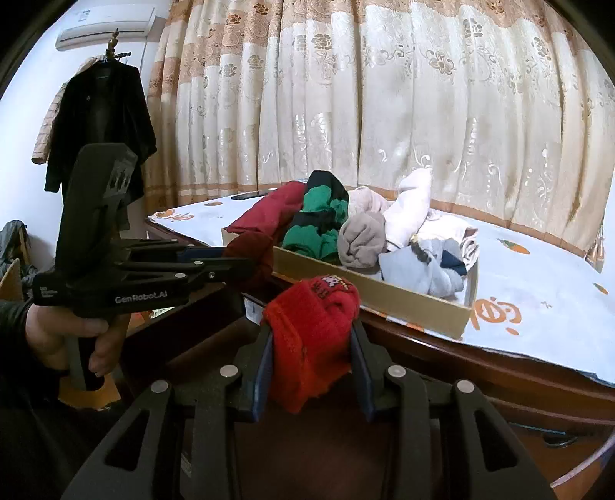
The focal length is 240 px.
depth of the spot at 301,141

The spot at 301,141 sits about 784 millimetres away.

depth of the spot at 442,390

The spot at 442,390 sits about 67 millimetres away.

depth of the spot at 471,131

The spot at 471,131 sits about 460 millimetres away.

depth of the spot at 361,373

The spot at 361,373 sits about 85 millimetres away.

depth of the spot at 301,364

The spot at 301,364 sits about 102 millimetres away.

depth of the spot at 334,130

The spot at 334,130 sits about 702 millimetres away.

